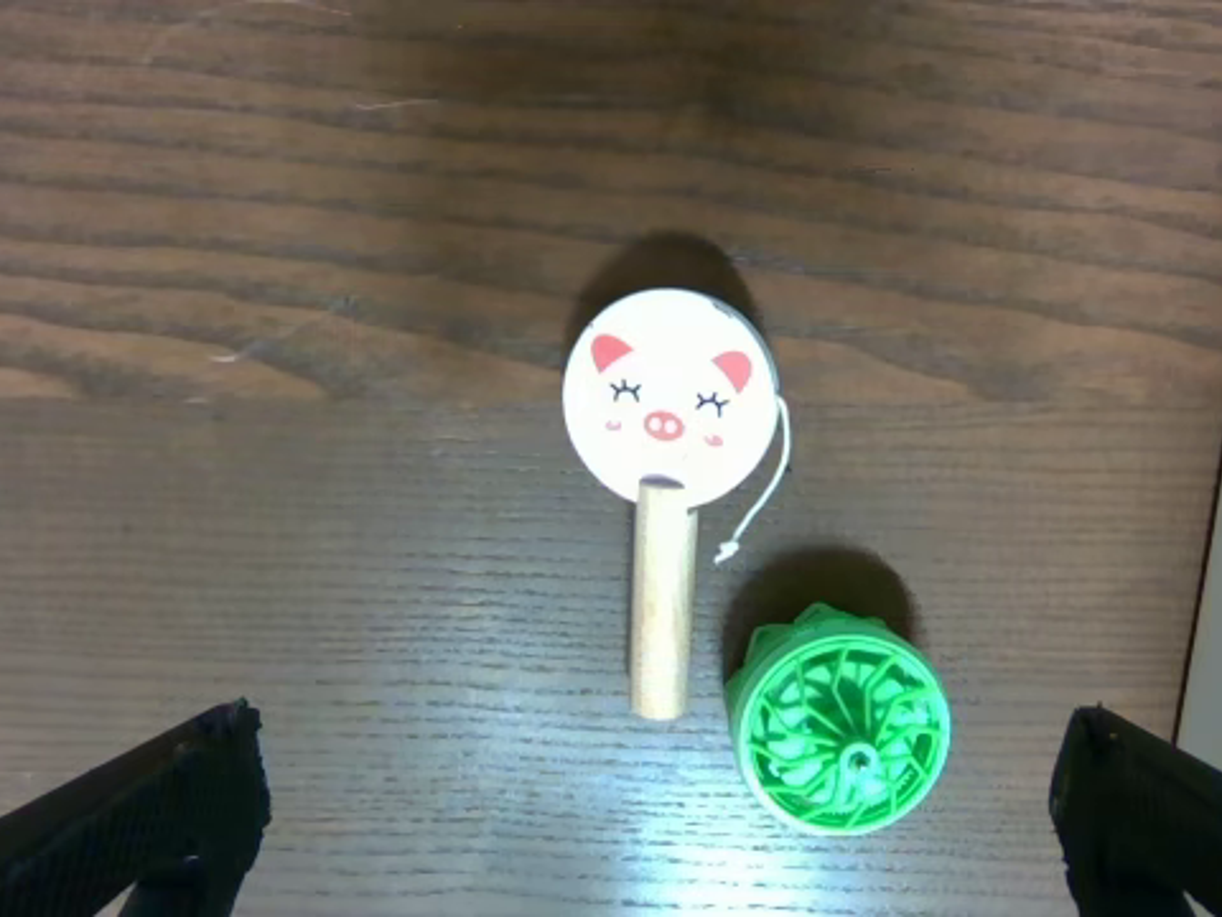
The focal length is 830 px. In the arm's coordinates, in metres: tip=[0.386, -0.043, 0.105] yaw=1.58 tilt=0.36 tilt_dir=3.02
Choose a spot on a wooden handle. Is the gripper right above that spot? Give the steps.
Wooden handle: pixel (668, 520)
Where the gripper would land: (622, 546)
Gap right in the picture: about 0.010 m
Gap up in the picture: about 0.010 m
Picture right, in the arm's axes = (cos(yaw), sin(yaw)) = (cos(1.58), sin(1.58)) = (-0.009, 1.000)
Picture up, in the arm's axes = (-sin(yaw), cos(yaw)) = (-1.000, -0.009)
Move = gap right * picture right + gap up * picture up = 0.010 * (-0.009, 1.000) + 0.010 * (-1.000, -0.009) = (-0.010, 0.010) m
Goal = tip + move = (0.386, -0.043) + (-0.010, 0.010) = (0.376, -0.033) m
Distance to move = sqrt((-0.010)^2 + 0.010^2) = 0.014 m
Lined up (within 0.02 m)? 0.014 < 0.02, so yes
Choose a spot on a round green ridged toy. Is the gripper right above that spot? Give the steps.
Round green ridged toy: pixel (836, 701)
Where the gripper would land: (622, 546)
Gap right in the picture: about 0.049 m
Gap up in the picture: about -0.031 m
Picture right, in the arm's axes = (cos(yaw), sin(yaw)) = (cos(1.58), sin(1.58)) = (-0.009, 1.000)
Picture up, in the arm's axes = (-sin(yaw), cos(yaw)) = (-1.000, -0.009)
Move = gap right * picture right + gap up * picture up = 0.049 * (-0.009, 1.000) + (-0.031) * (-1.000, -0.009) = (0.031, 0.049) m
Goal = tip + move = (0.386, -0.043) + (0.031, 0.049) = (0.417, 0.006) m
Distance to move = sqrt(0.031^2 + 0.049^2) = 0.058 m
Lined up (within 0.02 m)? 0.058 >= 0.02, so no
